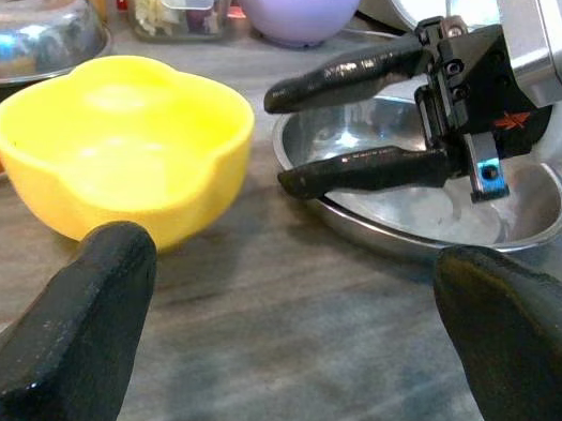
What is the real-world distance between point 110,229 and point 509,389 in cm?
8.0

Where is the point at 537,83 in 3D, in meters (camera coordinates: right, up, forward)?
(0.073, 0.036, 0.126)

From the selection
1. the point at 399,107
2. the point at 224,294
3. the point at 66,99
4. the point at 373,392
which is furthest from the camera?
the point at 399,107

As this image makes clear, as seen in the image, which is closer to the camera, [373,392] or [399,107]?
[373,392]

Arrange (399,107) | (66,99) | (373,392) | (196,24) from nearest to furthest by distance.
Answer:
(373,392), (66,99), (399,107), (196,24)

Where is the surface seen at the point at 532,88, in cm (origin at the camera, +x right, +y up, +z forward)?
(7.3, 3.5, 13.0)

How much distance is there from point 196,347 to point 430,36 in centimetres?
16.1

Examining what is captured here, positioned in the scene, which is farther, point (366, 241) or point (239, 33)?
point (239, 33)

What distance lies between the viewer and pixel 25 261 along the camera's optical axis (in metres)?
0.179

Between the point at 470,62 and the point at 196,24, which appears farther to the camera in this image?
the point at 196,24

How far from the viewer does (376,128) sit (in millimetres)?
287

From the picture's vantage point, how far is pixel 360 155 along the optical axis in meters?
0.190

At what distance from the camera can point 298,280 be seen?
19.3 centimetres

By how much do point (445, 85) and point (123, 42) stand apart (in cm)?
31.3

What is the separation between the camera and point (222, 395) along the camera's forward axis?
0.146m

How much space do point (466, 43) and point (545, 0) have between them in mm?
62

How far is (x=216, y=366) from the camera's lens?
0.154 meters

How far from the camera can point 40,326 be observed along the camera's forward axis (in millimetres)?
60

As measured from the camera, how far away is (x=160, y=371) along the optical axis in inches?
5.88

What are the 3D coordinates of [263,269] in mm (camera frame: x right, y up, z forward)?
(-8, -27, 196)

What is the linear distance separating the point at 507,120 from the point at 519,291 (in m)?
0.132

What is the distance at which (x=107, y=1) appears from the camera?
0.457 m

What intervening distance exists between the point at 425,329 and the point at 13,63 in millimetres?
285
